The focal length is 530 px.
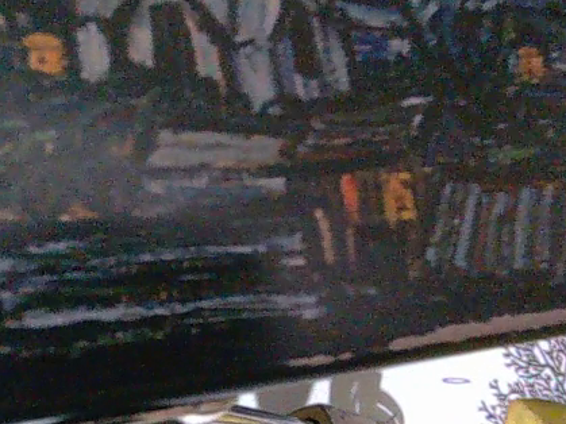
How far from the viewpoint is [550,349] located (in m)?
0.154

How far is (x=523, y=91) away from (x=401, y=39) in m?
0.014

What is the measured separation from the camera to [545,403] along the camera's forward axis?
8.7 cm

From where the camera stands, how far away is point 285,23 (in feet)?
0.163

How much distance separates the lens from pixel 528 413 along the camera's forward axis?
0.272ft

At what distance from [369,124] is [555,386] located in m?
0.137

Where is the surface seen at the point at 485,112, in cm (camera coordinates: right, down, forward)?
(2.0, -1.0, 5.4)

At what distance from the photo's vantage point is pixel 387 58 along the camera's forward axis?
0.170 feet

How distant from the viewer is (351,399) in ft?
0.429

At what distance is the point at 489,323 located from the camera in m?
0.049

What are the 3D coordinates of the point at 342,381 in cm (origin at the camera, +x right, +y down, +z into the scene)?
(1.5, 4.3, 13.2)

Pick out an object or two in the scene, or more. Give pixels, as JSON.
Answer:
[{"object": "dark blue painted box", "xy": [260, 116]}]

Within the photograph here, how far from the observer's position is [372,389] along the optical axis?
0.437 ft
